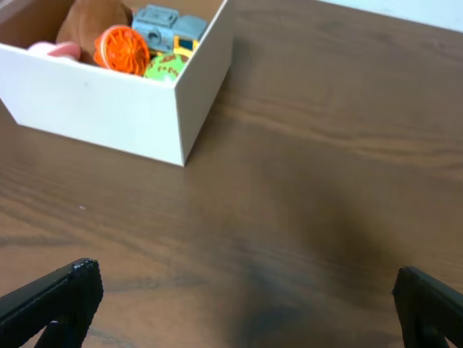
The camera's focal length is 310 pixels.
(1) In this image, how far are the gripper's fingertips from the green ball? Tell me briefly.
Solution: Close to 26.2 centimetres.
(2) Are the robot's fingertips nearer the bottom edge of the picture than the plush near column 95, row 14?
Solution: Yes.
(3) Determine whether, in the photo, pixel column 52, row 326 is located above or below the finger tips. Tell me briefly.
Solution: Pixel column 52, row 326 appears below the finger tips in the photo.
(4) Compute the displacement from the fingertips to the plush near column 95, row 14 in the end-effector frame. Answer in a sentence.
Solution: That's 15.4 centimetres left, 8.6 centimetres up and 27.9 centimetres forward.
